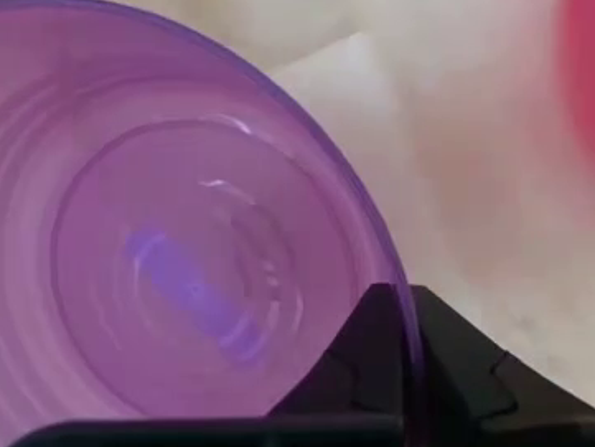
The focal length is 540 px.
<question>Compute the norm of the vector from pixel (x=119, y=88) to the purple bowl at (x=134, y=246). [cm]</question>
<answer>~3.9 cm.</answer>
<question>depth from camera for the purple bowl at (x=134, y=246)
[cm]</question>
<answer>~13.9 cm.</answer>
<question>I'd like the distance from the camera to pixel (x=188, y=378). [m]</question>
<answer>~0.142 m.</answer>
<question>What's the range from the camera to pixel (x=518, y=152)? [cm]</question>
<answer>~14.3 cm.</answer>
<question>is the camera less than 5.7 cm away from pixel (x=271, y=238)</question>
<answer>Nope.</answer>
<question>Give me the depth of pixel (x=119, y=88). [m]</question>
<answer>~0.126 m.</answer>
